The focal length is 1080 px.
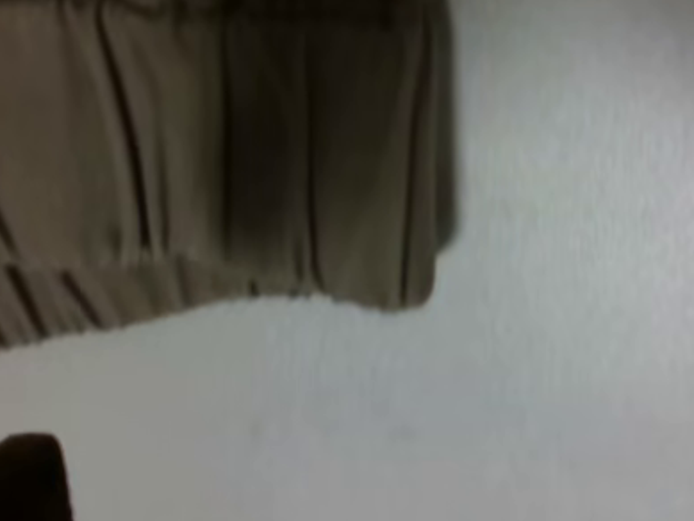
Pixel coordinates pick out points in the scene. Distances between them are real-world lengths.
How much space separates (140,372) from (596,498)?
9.7 centimetres

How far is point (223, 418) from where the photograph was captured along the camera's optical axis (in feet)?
0.742

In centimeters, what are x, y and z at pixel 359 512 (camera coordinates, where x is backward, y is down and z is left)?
(-22.4, 5.1, -0.3)

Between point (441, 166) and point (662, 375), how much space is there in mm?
52

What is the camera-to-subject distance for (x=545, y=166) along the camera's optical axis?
175 mm

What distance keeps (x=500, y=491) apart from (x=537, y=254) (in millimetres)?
51

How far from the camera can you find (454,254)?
189mm

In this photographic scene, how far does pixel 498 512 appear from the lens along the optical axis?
0.209 m

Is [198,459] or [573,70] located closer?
[573,70]

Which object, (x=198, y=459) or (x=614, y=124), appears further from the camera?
(x=198, y=459)

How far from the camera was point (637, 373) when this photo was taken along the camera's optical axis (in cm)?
18.4

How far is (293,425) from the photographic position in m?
0.220

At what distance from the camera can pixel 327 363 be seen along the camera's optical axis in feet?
0.687

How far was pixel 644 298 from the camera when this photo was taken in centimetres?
17.8

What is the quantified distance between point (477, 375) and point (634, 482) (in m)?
0.034

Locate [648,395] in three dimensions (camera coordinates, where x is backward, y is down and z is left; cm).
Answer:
(-18.5, 2.3, -5.2)

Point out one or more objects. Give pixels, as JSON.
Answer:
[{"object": "jeans", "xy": [157, 72]}]
